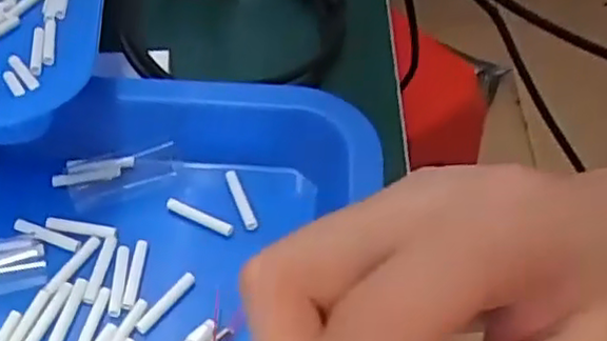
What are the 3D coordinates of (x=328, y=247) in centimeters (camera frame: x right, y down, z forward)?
(0.5, 1.6, 15.1)

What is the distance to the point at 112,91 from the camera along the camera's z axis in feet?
1.02

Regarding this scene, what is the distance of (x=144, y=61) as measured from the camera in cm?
32.7

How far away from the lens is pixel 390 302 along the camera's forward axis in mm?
141

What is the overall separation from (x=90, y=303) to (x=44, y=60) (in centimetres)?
11.3

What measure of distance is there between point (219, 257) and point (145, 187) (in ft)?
0.16

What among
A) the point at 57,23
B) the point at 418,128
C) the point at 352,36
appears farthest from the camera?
the point at 418,128

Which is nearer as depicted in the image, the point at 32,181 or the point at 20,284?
the point at 20,284

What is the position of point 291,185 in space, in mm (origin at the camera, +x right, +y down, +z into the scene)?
(-6, 7, 316)

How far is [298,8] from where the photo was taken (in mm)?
409

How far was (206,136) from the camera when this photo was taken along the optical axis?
0.31 meters

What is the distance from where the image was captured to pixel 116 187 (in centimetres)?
30.4

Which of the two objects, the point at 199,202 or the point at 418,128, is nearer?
the point at 199,202

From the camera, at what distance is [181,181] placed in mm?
313

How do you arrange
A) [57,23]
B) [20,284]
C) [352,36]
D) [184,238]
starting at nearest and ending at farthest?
[20,284] → [184,238] → [57,23] → [352,36]

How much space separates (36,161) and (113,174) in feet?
0.12

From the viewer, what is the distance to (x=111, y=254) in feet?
0.93

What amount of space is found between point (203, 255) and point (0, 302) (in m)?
0.08

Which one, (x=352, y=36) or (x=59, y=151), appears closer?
(x=59, y=151)

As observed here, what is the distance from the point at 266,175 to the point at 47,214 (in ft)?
0.31

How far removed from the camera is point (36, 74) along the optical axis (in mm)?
306

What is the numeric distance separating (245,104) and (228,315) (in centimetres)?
9.1

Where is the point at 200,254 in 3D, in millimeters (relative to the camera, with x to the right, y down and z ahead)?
(-41, 34, 287)
